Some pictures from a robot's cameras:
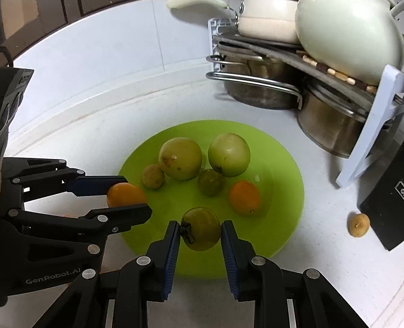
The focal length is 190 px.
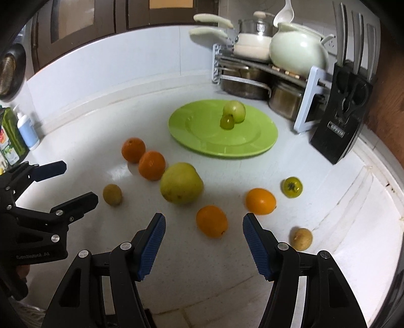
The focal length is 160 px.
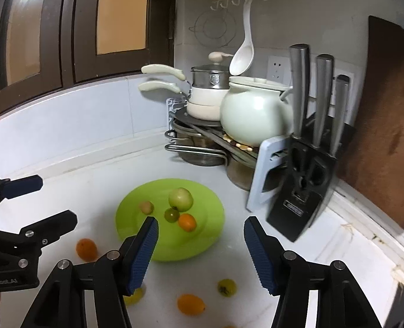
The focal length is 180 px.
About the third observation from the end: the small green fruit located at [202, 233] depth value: 11 centimeters
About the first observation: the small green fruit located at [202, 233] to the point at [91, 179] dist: 10 centimeters
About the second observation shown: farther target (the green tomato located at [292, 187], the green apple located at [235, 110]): the green apple
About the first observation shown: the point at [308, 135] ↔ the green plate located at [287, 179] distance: 13 centimeters
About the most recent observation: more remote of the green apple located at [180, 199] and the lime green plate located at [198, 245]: the green apple
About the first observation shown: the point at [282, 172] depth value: 21 centimeters
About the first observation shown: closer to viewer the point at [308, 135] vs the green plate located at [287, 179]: the green plate located at [287, 179]
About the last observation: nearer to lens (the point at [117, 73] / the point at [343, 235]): the point at [343, 235]
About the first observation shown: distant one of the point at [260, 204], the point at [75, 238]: the point at [260, 204]
